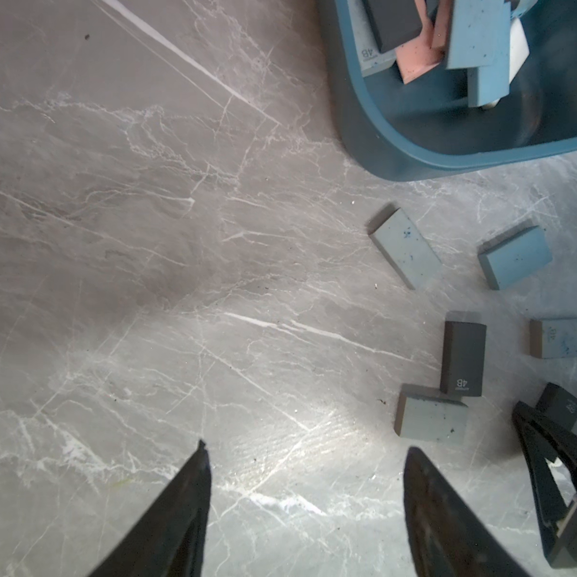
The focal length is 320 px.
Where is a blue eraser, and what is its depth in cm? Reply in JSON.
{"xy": [520, 255], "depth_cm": 21.6}
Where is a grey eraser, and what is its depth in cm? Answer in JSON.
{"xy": [562, 337], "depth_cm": 22.1}
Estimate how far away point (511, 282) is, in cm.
21.5
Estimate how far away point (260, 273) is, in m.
0.200
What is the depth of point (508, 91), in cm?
19.8
